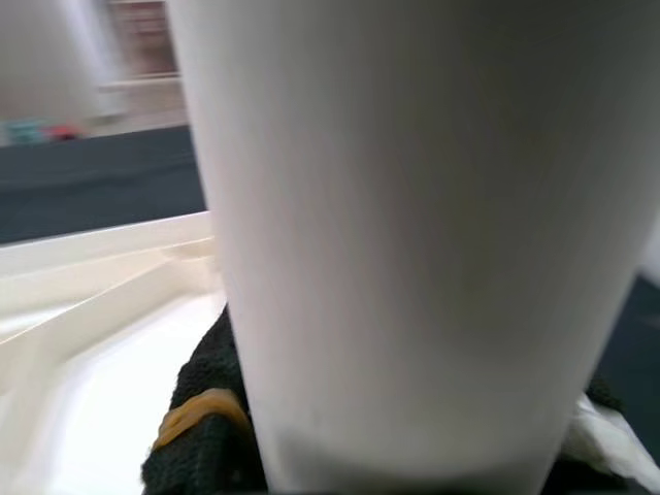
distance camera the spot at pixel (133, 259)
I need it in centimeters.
The spot at pixel (133, 259) sits about 32.6 centimeters away.
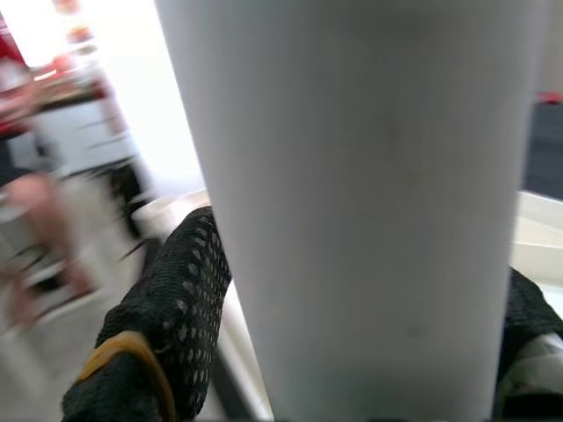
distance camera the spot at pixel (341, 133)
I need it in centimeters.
The spot at pixel (341, 133) sits about 4.5 centimeters away.
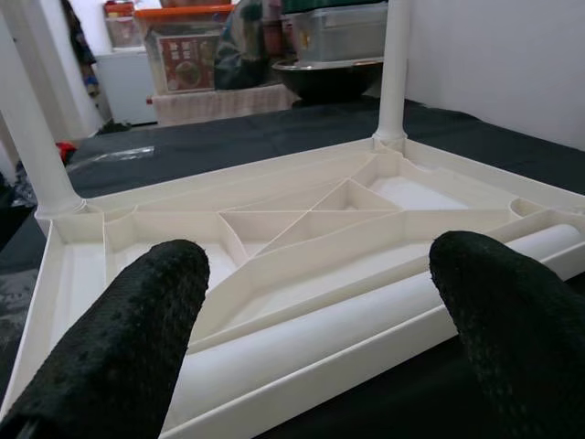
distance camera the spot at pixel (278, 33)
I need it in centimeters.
The spot at pixel (278, 33) sits about 125.2 centimeters away.
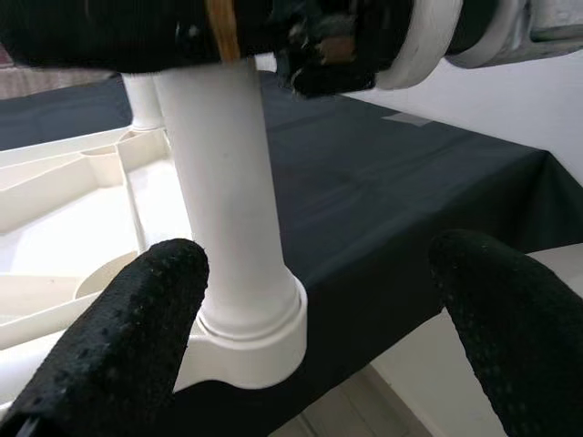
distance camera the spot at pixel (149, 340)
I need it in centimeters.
The spot at pixel (149, 340) sits about 6.7 centimeters away.
